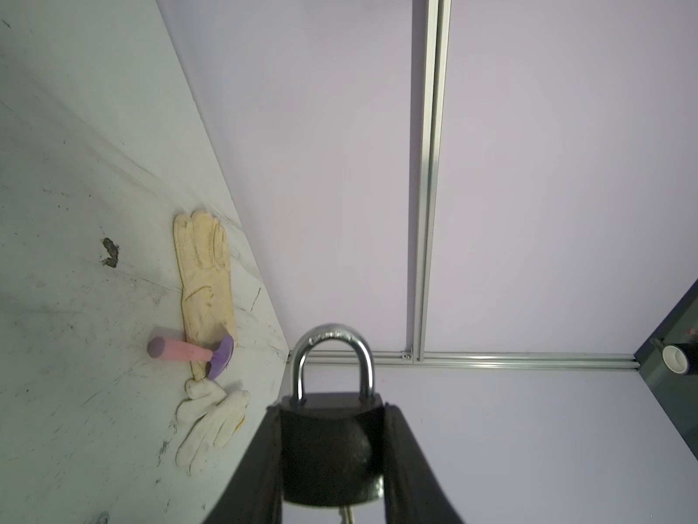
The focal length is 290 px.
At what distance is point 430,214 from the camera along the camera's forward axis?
0.576m

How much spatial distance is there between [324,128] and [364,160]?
0.089m

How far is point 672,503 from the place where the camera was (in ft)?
2.069

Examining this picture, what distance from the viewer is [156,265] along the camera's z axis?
0.382m

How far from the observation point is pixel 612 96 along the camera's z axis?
45.0cm

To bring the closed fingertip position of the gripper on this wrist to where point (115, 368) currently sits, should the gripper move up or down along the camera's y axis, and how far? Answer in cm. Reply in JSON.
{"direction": "down", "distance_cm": 6.2}

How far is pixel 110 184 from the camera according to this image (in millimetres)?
318

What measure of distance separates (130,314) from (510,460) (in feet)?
2.678

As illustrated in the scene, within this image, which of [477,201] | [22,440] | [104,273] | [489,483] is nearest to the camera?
[22,440]

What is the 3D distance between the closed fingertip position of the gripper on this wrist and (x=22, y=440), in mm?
314

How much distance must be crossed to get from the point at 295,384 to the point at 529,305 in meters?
0.772

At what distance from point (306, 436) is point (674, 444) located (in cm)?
101.0

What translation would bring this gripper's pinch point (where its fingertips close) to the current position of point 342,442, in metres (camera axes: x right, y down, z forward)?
(0.003, 0.002, -0.003)

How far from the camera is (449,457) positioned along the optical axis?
717 millimetres

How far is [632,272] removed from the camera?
0.649 meters

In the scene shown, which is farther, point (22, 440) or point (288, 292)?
point (288, 292)

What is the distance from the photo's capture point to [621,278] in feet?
2.172

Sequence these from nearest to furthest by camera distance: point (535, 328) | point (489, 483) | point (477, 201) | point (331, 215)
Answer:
point (477, 201) < point (331, 215) < point (489, 483) < point (535, 328)

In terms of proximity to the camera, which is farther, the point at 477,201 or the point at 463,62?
the point at 477,201

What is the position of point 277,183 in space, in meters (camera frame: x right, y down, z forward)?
(-0.145, -0.147, 0.581)

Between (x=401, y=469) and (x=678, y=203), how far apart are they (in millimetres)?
755

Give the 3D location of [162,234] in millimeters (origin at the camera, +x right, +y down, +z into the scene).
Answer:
(-260, -36, 397)

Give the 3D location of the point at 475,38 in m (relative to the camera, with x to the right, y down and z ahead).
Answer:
(0.176, -0.293, 0.418)

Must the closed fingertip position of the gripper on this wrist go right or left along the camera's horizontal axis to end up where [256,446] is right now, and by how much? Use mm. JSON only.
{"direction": "left", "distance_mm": 19}

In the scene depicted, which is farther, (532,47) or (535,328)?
(535,328)

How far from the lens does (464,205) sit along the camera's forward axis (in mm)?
571

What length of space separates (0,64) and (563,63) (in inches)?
24.88
